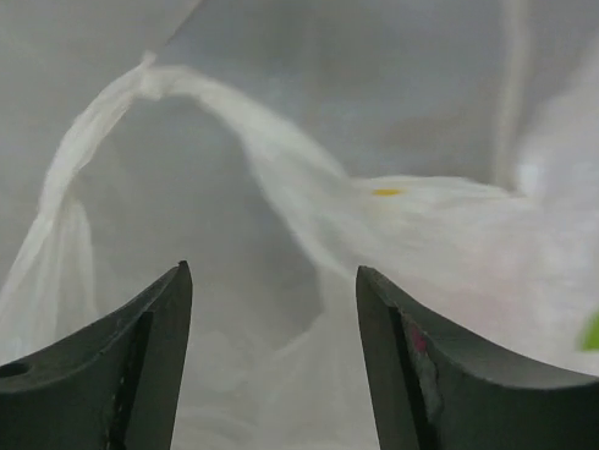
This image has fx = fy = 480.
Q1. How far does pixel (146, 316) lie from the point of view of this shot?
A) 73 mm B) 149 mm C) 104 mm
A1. C)

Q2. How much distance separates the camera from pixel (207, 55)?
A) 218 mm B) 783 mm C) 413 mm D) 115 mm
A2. A)

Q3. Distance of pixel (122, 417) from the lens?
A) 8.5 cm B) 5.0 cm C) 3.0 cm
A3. A)

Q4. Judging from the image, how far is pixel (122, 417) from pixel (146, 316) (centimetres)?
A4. 2.4 cm

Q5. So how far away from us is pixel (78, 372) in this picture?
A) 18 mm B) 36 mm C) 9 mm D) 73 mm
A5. D)

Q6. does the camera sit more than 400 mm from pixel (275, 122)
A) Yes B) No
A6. B)

